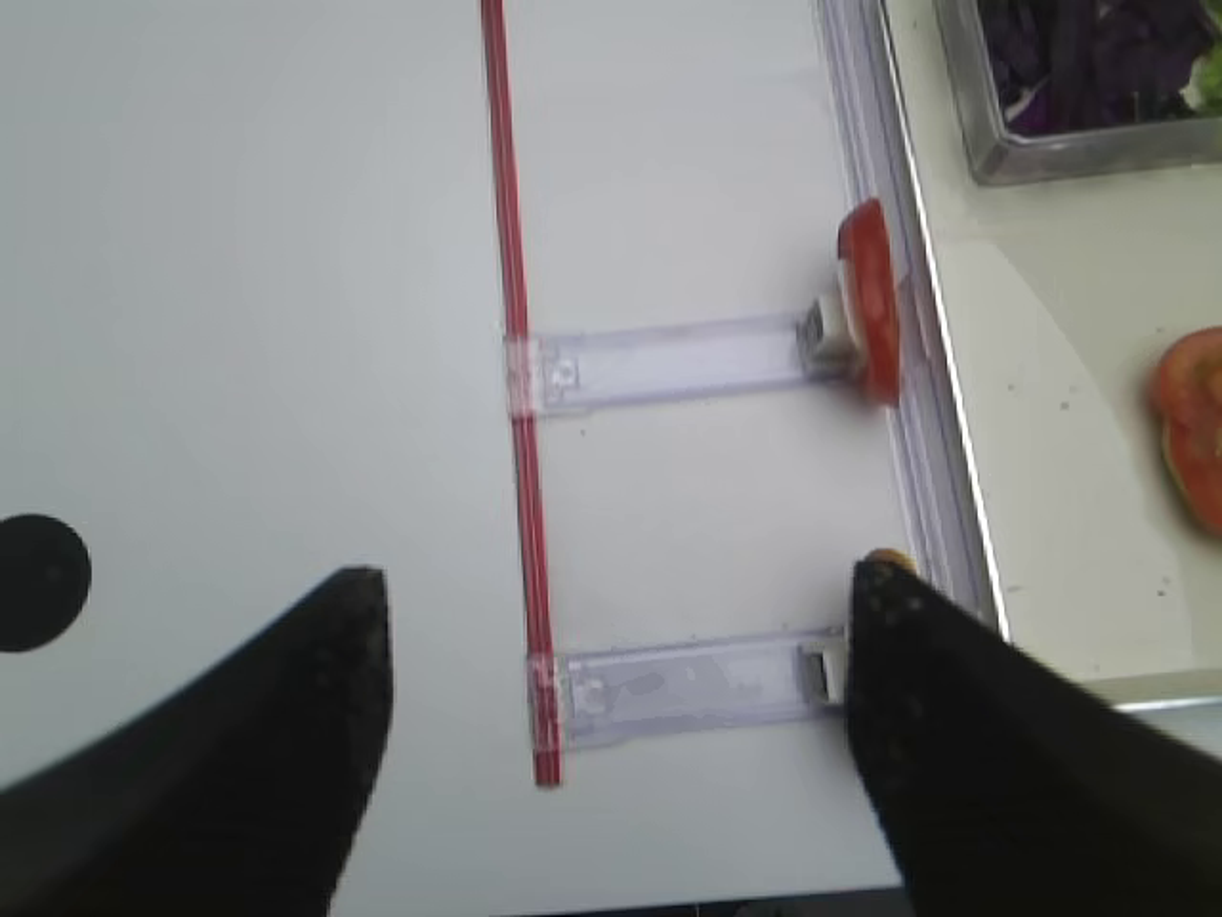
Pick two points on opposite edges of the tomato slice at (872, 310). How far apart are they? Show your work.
Physical span ≈ 8.0 cm
Edge pixels: (858, 207), (885, 404)
Apparent span = √((885 − 858)² + (404 − 207)²) = 199 px
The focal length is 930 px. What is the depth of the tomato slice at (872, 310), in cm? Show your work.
Distance from the camera = focal length × physical span ÷ apparent span = 930 × 8.0 ÷ 199 = 37.4 cm
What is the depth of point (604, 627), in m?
0.396
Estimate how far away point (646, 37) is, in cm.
46.0
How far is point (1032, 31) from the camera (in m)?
0.425
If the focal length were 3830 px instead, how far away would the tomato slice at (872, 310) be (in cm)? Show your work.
Distance from the camera = focal length × physical span ÷ apparent span = 3830 × 8.0 ÷ 199 = 154.0 cm
